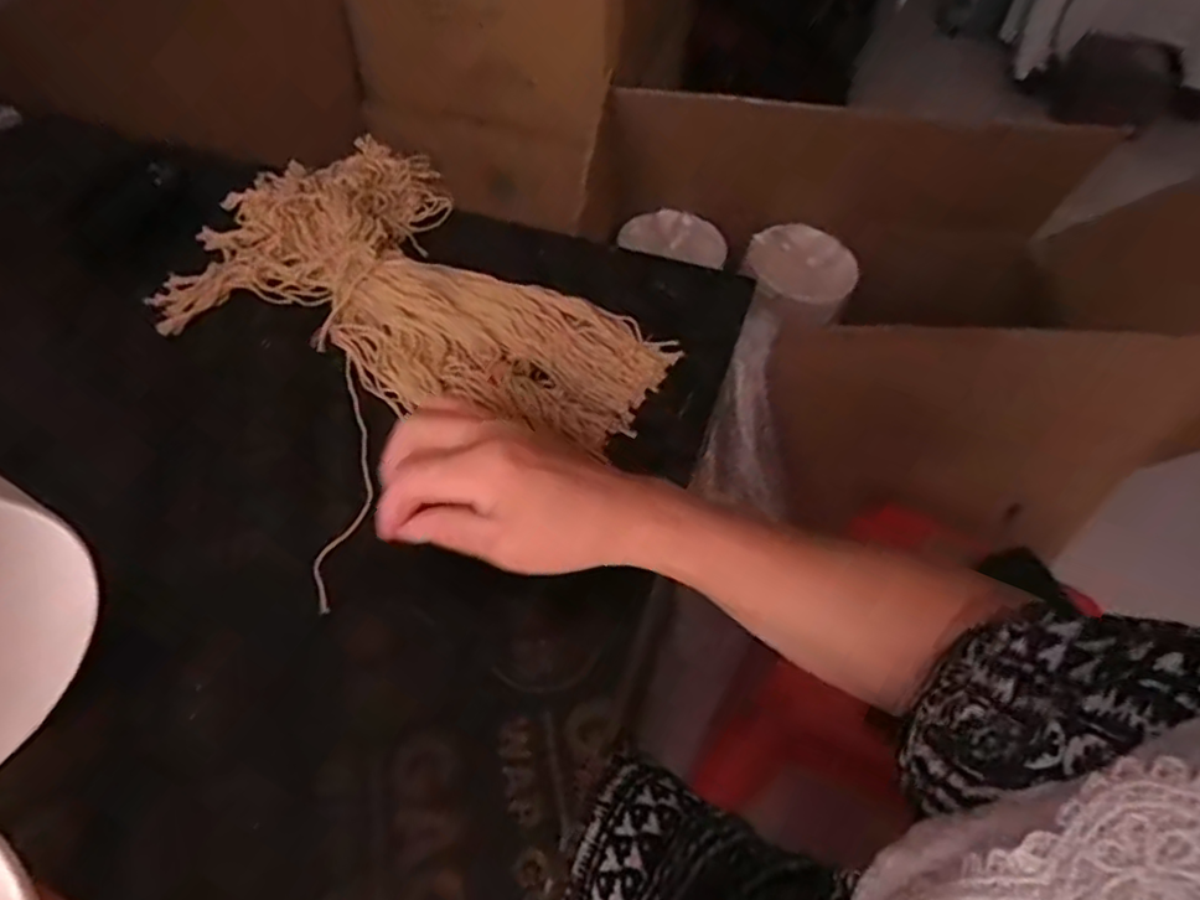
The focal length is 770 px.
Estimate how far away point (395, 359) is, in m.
0.512
